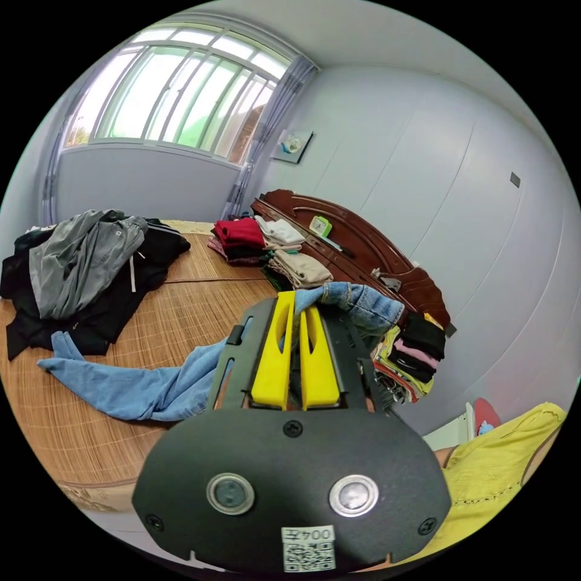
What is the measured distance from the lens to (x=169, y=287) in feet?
2.065

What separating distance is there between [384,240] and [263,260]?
0.874 m

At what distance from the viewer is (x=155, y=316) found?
0.497m

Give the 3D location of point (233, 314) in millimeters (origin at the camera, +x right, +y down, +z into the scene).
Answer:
(-259, 76, 705)

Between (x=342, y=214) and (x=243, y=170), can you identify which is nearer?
(x=342, y=214)

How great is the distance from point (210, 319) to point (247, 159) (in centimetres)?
207.0

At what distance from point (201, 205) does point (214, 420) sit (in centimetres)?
231.9

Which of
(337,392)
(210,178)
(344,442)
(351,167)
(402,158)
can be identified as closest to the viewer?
(344,442)

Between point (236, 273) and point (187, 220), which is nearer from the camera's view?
point (236, 273)

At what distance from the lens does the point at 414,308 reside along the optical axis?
939 mm

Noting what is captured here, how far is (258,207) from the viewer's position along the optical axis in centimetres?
175.5

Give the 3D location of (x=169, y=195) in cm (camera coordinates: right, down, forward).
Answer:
(-137.0, -111.4, 138.6)

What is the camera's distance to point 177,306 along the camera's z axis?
58.3 cm

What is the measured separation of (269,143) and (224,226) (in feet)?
5.625

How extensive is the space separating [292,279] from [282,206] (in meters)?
1.117

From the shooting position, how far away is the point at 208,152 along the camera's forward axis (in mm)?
1393

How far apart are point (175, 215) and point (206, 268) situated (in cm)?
140.9

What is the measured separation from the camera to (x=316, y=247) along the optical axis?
1297mm

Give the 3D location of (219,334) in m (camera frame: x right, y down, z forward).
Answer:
(-0.276, 0.140, 0.593)

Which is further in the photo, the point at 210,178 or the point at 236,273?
the point at 210,178

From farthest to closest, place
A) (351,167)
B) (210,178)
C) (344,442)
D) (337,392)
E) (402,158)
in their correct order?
1. (210,178)
2. (351,167)
3. (402,158)
4. (337,392)
5. (344,442)

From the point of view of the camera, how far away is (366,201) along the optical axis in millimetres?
1173

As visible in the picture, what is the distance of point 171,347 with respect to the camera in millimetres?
451
